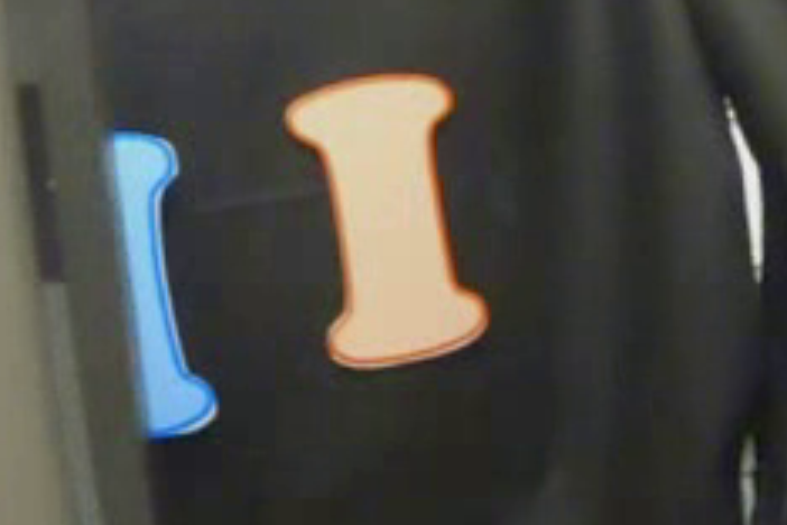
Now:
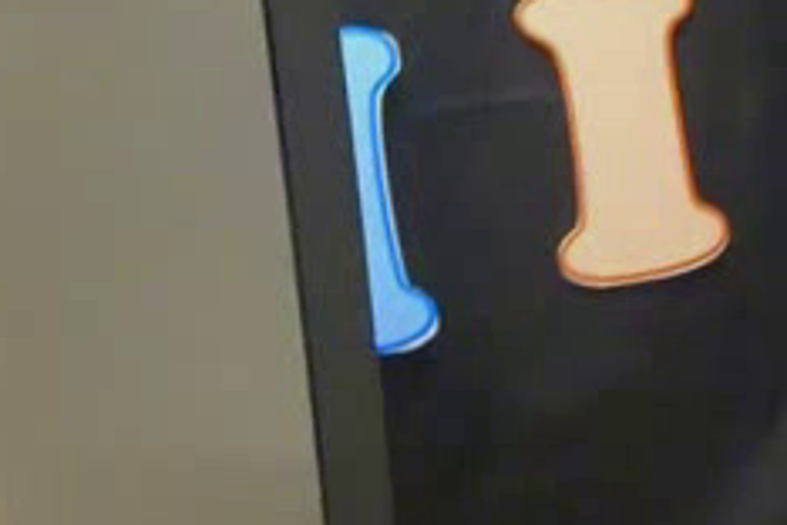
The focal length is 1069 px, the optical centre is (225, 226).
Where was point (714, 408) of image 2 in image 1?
[477, 477]
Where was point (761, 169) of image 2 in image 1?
[518, 257]
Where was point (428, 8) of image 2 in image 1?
[202, 113]
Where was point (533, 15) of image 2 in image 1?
[302, 117]
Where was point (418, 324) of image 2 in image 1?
[195, 410]
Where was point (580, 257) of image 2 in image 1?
[347, 341]
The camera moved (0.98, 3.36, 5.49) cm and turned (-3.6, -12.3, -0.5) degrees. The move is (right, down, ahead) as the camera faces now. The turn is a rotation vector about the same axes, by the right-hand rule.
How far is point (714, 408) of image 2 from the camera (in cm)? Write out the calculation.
Same point in image 1: (477, 477)
Lens distortion: too large to triangulate
Estimated depth ≈ 91.9 cm
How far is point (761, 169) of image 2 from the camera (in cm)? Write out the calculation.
Same point in image 1: (518, 257)
Lens distortion: too large to triangulate
Estimated depth ≈ 91.3 cm
